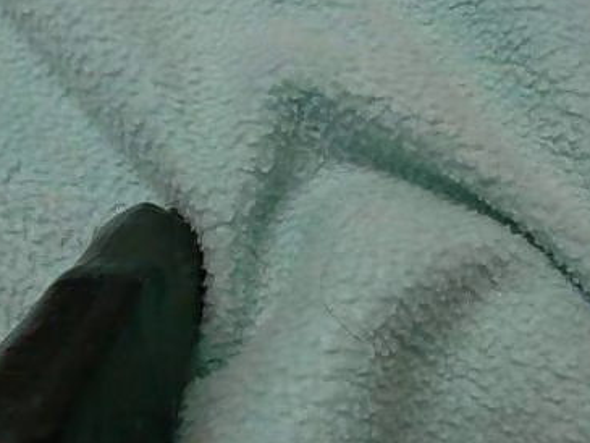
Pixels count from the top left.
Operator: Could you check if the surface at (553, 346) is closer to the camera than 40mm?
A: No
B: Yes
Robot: A
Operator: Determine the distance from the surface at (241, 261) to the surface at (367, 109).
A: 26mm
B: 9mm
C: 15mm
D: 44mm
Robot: A
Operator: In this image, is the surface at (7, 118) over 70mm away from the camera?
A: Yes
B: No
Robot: A
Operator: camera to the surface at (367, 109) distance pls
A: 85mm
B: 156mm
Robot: A
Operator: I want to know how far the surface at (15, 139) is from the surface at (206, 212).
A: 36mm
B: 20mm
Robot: A
